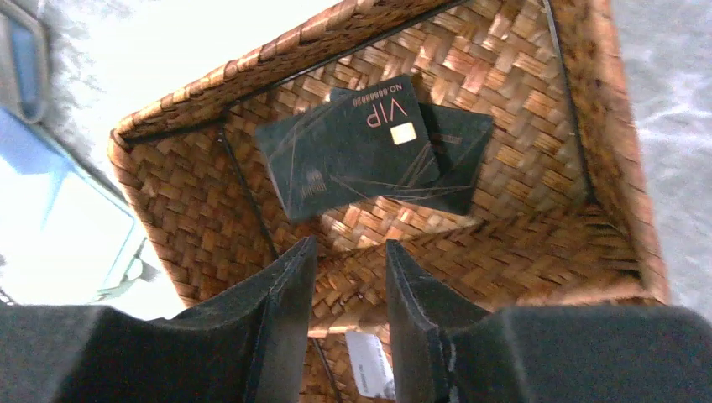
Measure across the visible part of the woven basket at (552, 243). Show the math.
Actual size ≈ 19.1 cm
Edges: (125, 194), (636, 136)
Apparent size = √((636 - 125)² + (194 - 136)²) = 514 px
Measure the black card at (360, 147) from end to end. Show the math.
Actual size ≈ 8.8 cm
Edges: (271, 177), (424, 126)
Apparent size = √((424 - 271)² + (177 - 126)²) = 161 px
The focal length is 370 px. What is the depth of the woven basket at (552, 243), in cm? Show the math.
Depth = focal length × actual size / apparent size = 370 × 19.1 / 514 = 13.7 cm
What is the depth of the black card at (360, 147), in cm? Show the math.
Depth = focal length × actual size / apparent size = 370 × 8.8 / 161 = 20.2 cm
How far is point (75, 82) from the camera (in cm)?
25.7
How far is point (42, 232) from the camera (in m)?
0.330
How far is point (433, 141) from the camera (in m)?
0.189
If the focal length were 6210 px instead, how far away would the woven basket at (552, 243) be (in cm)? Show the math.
Depth = focal length × actual size / apparent size = 6210 × 19.1 / 514 = 230.8 cm
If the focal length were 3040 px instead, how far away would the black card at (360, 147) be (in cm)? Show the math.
Depth = focal length × actual size / apparent size = 3040 × 8.8 / 161 = 166.2 cm
